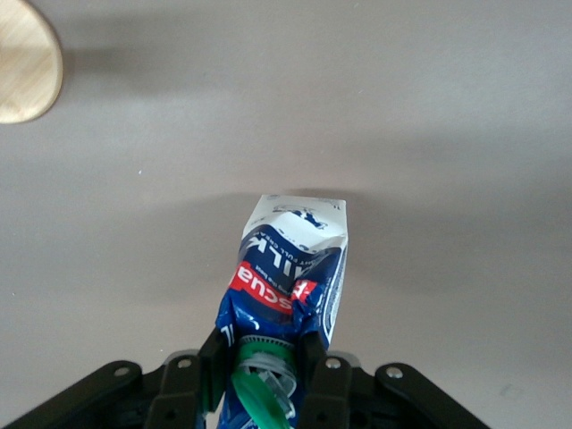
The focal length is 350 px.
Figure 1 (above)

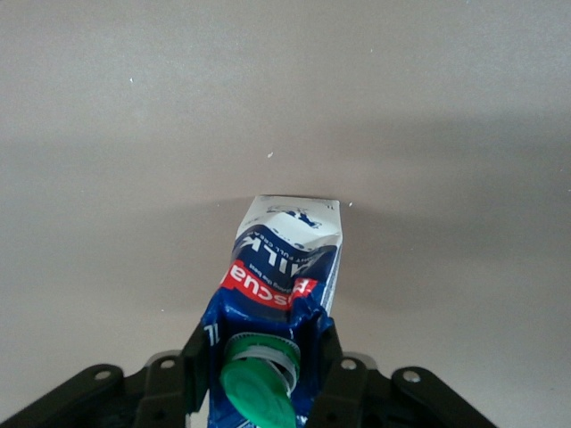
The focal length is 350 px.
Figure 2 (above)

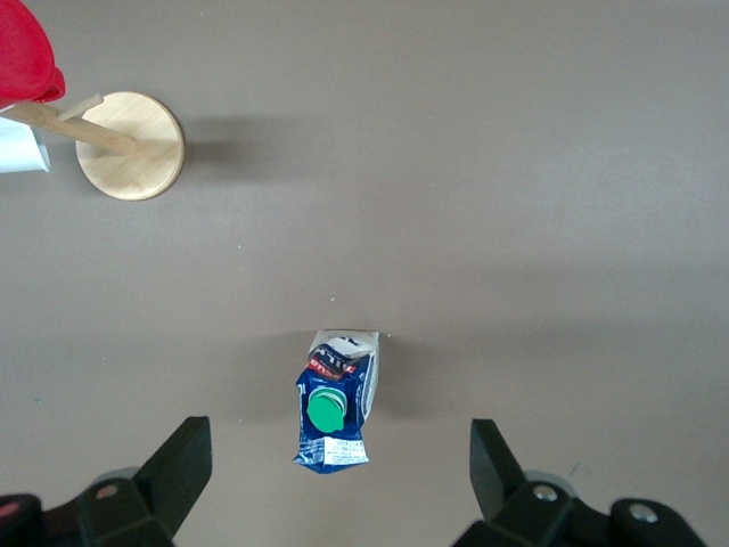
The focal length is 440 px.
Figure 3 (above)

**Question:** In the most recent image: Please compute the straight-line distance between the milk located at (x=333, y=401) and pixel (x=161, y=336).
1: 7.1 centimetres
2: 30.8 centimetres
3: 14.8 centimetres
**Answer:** 2

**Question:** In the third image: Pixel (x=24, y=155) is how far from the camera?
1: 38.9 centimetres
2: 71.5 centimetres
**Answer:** 1

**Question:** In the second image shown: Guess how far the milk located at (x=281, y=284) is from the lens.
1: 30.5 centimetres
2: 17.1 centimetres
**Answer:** 2

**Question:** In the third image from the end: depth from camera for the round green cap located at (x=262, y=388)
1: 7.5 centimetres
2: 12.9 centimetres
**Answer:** 2

